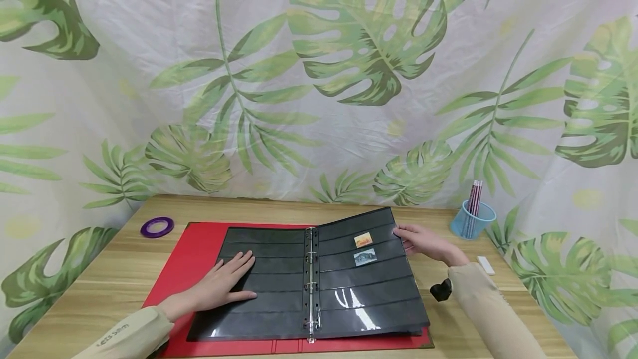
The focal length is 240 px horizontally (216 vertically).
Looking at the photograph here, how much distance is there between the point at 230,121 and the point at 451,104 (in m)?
0.52

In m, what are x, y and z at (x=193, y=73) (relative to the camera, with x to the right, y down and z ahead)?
(-0.269, -0.233, 0.477)

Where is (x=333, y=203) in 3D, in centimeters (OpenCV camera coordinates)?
(1.0, 8.3, 77.4)

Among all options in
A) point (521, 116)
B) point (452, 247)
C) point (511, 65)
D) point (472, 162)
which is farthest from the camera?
point (472, 162)

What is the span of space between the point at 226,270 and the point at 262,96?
41.8cm

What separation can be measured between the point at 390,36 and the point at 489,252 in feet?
2.14

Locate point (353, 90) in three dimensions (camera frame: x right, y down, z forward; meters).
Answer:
(0.053, -0.223, 0.545)

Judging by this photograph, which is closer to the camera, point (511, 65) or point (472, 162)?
point (511, 65)

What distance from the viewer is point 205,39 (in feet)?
1.48

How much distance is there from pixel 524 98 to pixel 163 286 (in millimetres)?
928

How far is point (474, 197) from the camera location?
0.70 metres

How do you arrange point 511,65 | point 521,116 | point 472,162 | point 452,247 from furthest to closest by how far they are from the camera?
point 472,162 > point 521,116 > point 511,65 > point 452,247

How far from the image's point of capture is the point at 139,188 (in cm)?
68.1

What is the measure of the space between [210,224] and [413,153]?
589 millimetres

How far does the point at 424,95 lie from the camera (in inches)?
21.22

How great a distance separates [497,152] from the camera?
26.19 inches

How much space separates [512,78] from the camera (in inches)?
21.61

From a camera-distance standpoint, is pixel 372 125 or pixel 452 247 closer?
pixel 452 247

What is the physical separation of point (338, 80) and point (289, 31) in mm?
138

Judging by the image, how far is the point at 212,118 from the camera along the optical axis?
20.87 inches

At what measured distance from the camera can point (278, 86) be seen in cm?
52.2

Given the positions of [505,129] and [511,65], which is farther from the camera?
[505,129]

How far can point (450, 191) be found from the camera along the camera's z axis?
0.76m
